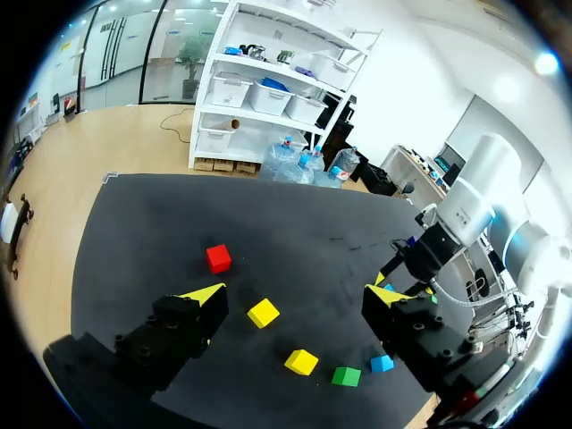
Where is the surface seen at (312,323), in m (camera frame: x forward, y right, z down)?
(0.272, 0.029, 0.170)

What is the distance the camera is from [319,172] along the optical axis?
4.894 feet

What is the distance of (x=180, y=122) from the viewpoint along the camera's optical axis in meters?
1.86

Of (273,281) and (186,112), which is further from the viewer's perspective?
(186,112)

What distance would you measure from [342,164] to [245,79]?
56.34 inches

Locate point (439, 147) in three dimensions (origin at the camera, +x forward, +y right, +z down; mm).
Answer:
(2638, 2779, -1358)

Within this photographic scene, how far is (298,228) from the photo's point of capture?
0.40 m

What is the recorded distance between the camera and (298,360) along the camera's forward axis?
0.20m

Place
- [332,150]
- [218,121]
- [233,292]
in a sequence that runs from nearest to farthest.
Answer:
1. [233,292]
2. [218,121]
3. [332,150]

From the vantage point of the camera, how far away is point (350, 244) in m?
0.43

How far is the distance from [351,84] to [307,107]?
0.45 m

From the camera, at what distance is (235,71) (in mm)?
1219

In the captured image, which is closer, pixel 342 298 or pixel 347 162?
pixel 342 298

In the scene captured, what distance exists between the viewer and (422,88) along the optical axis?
5.880ft

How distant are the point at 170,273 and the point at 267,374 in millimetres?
204

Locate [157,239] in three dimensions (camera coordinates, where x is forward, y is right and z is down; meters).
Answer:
(0.251, -0.227, 0.036)

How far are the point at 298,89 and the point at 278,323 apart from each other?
6.492 ft

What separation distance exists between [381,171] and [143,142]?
3.13 meters

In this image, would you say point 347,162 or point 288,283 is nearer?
point 288,283

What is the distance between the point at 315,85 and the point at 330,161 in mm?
953

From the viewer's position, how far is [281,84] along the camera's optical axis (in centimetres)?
133.8

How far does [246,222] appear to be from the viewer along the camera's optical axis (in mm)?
356

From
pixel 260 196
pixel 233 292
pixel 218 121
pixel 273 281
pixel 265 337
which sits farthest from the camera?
pixel 218 121
